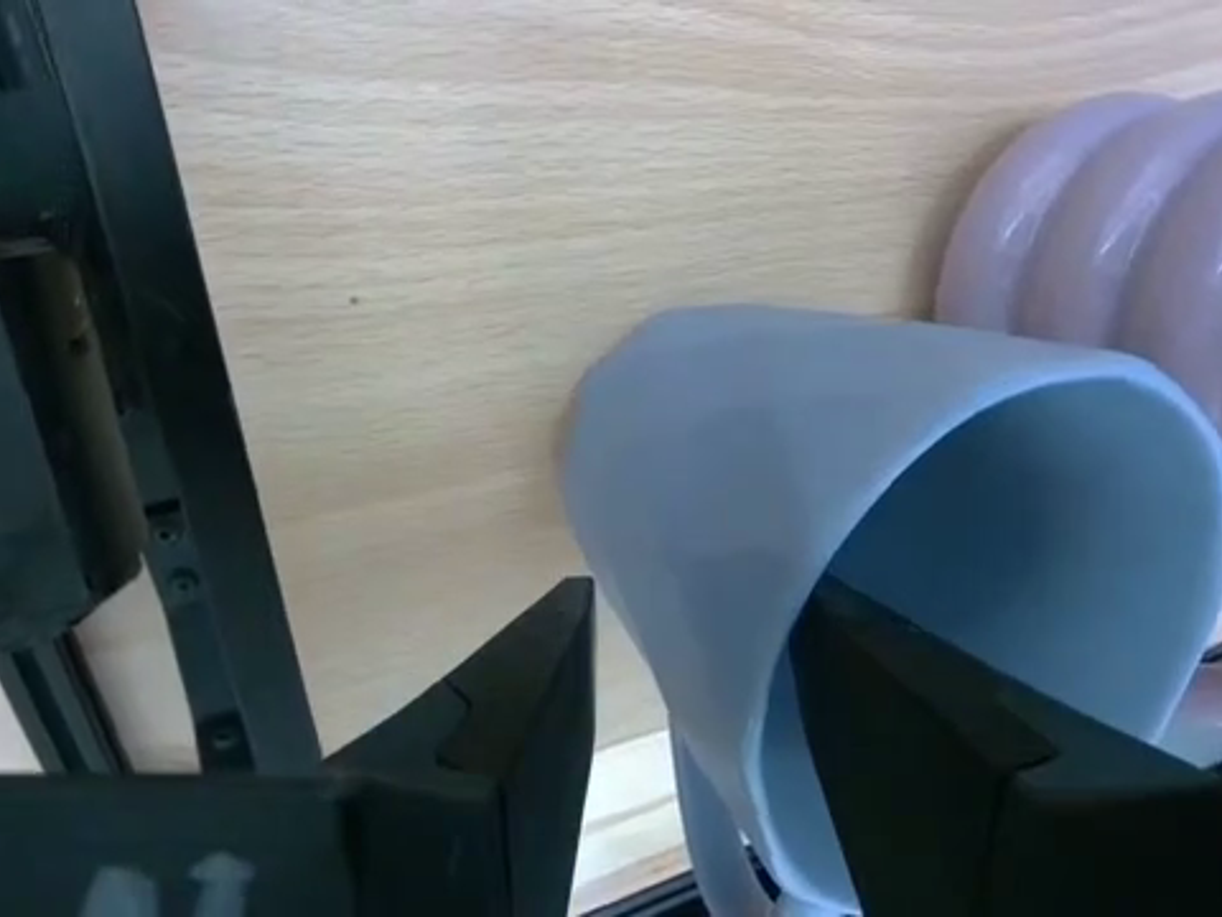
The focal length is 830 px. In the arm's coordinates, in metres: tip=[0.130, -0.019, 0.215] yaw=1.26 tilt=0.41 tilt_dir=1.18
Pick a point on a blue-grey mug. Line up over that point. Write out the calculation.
Blue-grey mug: pixel (912, 508)
Going straight down, the gripper lands at: (690, 610)
Gap right in the picture ≈ 0.066 m
Gap up in the picture ≈ -0.010 m (measured parallel to the ground, though from here the point appears above the landing spot)
Picture right, in the arm's axes = (cos(yaw), sin(yaw)) = (cos(1.26), sin(1.26)) = (0.306, 0.952)
Picture up, in the arm's axes = (-sin(yaw), cos(yaw)) = (-0.952, 0.306)
Move = gap right × picture right + gap up × picture up = 0.066 × (0.306, 0.952) + (-0.010) × (-0.952, 0.306) = (0.030, 0.060) m
Goal = tip + move = (0.130, -0.019) + (0.030, 0.060) = (0.160, 0.041) m
Distance to move = √(0.030² + 0.060²) = 0.067 m
Lined up before moving (within 0.02 m)? 0.067 ≥ 0.02, so no
